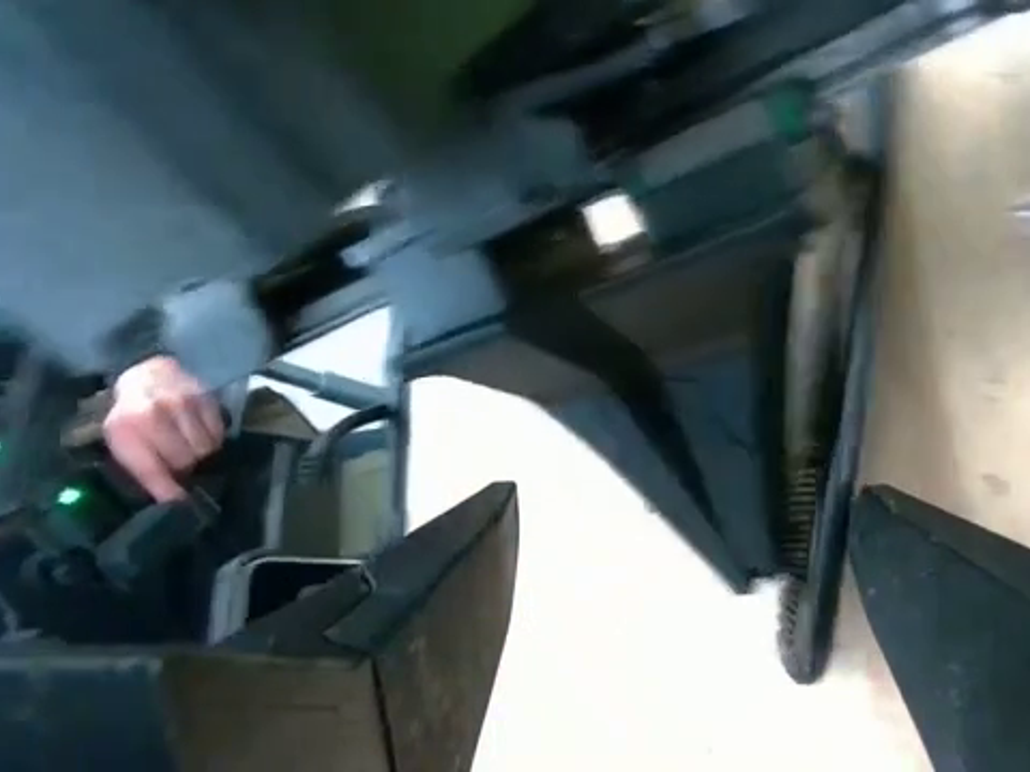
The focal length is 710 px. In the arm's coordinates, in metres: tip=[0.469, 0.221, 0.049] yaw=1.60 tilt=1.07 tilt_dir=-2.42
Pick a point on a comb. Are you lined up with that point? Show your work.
Comb: pixel (814, 408)
Spot straight below the gripper: (807, 538)
Error right in the picture ≈ 0.006 m
Error up in the picture ≈ 0.023 m
Picture right, in the arm's axes = (cos(yaw), sin(yaw)) = (cos(1.60), sin(1.60)) = (-0.029, 1.000)
Picture up, in the arm's axes = (-sin(yaw), cos(yaw)) = (-1.000, -0.029)
Move = error right × picture right + error up × picture up = 0.006 × (-0.029, 1.000) + 0.023 × (-1.000, -0.029) = (-0.023, 0.005) m
New position = tip + move = (0.469, 0.221) + (-0.023, 0.005) = (0.446, 0.226) m
Distance to move = √((-0.023)² + 0.005²) = 0.024 m
Lined up (within 0.02 m)? 0.024 ≥ 0.02, so no
